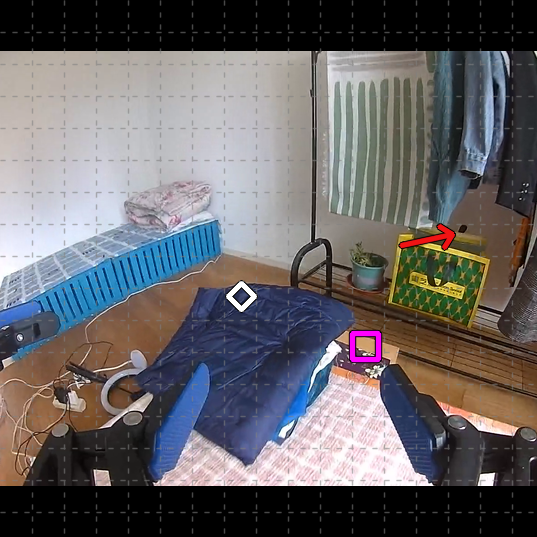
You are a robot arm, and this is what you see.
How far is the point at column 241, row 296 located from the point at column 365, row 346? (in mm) 549 mm
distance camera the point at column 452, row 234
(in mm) 826 mm
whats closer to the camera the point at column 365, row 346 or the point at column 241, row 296 The point at column 241, row 296
